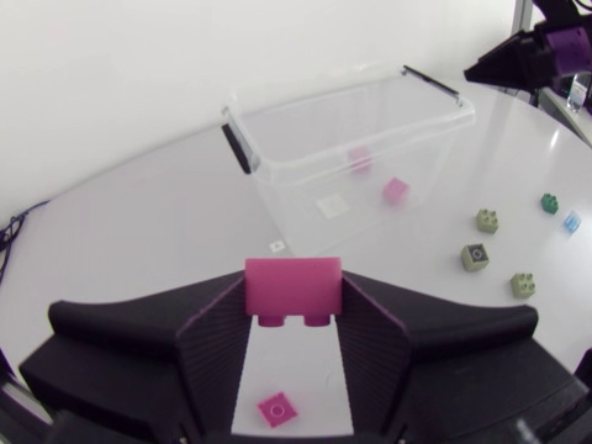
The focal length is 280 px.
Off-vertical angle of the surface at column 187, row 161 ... 90 degrees
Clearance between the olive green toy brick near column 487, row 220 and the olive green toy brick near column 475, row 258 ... 2 inches
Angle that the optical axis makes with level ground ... 50 degrees
